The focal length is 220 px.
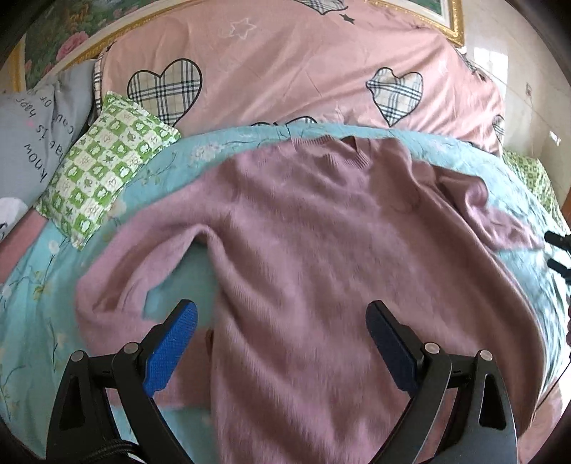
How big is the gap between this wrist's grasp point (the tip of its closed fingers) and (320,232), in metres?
0.168

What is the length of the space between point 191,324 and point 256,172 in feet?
1.037

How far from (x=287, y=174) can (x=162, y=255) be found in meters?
0.244

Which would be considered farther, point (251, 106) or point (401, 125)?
point (401, 125)

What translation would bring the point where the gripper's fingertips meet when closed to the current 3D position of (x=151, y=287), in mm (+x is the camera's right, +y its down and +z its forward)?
(-160, 25, 100)

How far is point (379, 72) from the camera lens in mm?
412

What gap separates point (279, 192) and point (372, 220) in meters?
0.150

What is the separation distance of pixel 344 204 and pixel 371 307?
0.807ft

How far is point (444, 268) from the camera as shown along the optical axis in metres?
0.253

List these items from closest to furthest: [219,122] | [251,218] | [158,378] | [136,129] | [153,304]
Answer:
1. [158,378]
2. [153,304]
3. [251,218]
4. [136,129]
5. [219,122]

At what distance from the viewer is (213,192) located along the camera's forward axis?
0.342 meters

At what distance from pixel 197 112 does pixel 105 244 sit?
0.365 m

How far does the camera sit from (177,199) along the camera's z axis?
1.086 feet

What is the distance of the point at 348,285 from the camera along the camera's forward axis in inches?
9.10

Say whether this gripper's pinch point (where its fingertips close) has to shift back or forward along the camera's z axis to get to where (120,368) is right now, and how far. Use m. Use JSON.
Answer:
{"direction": "back", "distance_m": 0.081}

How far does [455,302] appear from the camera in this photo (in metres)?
0.216

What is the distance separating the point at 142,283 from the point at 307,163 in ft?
1.094

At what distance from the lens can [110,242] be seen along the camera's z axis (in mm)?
274

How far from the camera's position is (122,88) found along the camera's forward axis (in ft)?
1.075

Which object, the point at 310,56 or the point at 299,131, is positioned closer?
the point at 310,56

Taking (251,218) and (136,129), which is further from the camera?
(136,129)

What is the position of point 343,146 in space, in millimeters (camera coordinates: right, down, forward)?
(129, -196, 422)

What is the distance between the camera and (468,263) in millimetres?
235

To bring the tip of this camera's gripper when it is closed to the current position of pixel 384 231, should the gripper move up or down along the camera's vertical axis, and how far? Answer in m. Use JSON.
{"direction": "up", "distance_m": 0.046}

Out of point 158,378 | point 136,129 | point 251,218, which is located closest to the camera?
point 158,378

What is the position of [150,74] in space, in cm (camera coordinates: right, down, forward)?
(-31.0, -38.5, 33.3)

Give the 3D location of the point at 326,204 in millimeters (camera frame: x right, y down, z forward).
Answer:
(65, -52, 325)
